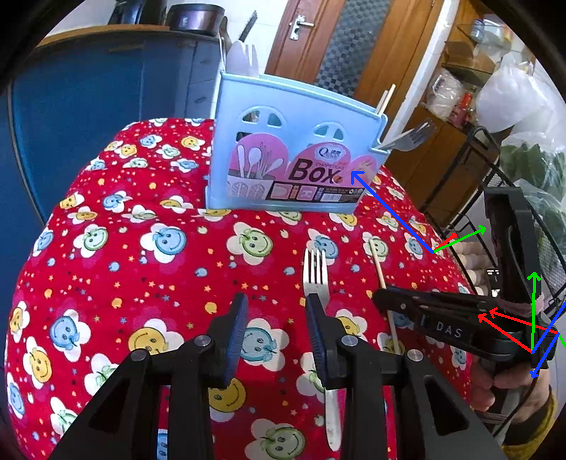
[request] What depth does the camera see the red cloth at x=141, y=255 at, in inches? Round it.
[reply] About 6 in
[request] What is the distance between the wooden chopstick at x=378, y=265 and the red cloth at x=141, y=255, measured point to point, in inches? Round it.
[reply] About 9 in
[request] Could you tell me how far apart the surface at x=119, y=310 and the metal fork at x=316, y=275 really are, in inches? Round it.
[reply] About 7 in
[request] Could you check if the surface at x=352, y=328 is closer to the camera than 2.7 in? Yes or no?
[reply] No
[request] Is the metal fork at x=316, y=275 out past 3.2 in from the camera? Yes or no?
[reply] Yes
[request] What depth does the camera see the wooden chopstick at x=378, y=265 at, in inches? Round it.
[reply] About 9 in
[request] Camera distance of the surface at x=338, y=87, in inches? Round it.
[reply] About 41 in
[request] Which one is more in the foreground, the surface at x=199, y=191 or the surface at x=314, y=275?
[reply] The surface at x=314, y=275
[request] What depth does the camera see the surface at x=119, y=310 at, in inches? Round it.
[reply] About 5 in
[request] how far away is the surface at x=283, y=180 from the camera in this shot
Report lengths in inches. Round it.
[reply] About 8 in
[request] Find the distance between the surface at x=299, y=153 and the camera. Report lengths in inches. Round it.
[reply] About 7 in
